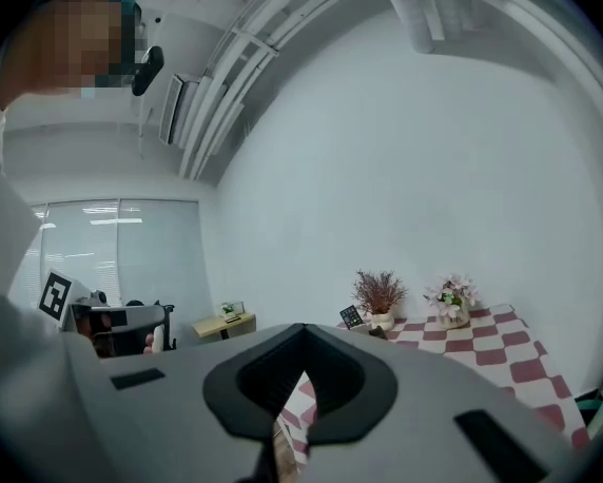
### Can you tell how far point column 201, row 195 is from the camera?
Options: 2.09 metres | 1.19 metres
2.09 metres

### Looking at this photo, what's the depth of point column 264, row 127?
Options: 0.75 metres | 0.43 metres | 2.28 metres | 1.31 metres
1.31 metres

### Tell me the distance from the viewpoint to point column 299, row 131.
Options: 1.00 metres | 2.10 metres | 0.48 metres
1.00 metres

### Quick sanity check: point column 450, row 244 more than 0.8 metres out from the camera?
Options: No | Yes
No

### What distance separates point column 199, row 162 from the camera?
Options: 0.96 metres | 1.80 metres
1.80 metres

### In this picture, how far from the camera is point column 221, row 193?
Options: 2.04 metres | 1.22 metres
2.04 metres

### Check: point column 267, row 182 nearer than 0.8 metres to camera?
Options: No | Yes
No

